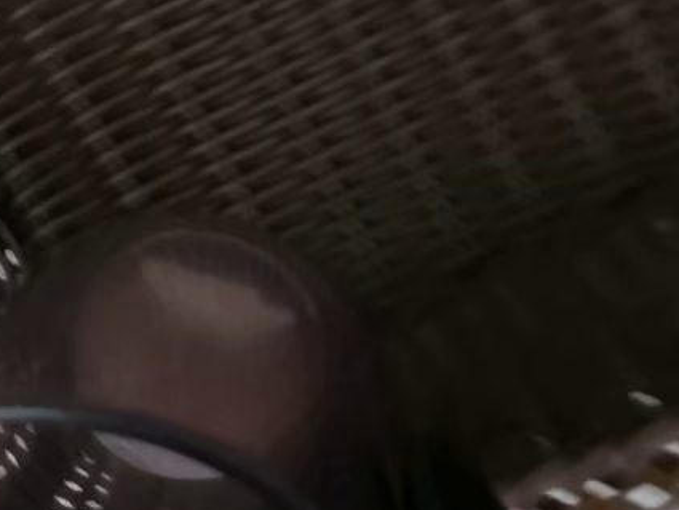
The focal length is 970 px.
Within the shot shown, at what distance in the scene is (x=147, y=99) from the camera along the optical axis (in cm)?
25.3

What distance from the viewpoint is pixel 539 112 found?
0.245m

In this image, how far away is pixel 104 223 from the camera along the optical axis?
0.260m

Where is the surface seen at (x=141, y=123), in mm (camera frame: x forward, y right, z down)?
(255, -52, -34)

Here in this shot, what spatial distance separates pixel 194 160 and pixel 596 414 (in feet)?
0.405

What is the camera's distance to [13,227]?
261 millimetres

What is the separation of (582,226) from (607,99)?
0.032 metres

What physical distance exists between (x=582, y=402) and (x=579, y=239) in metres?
0.058

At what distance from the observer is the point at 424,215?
252 millimetres

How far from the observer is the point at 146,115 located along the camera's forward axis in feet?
0.834

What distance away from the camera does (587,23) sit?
240mm

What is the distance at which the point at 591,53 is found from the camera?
24.2 cm

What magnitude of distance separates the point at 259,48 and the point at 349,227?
5.2 cm

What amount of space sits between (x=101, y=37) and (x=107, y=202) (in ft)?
0.141

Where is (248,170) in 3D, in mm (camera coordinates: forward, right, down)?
(254, -24, -22)

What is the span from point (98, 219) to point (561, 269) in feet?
0.399

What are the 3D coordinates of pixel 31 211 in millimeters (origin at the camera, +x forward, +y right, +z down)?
(261, -82, -12)

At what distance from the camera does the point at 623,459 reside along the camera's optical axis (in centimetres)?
17.7
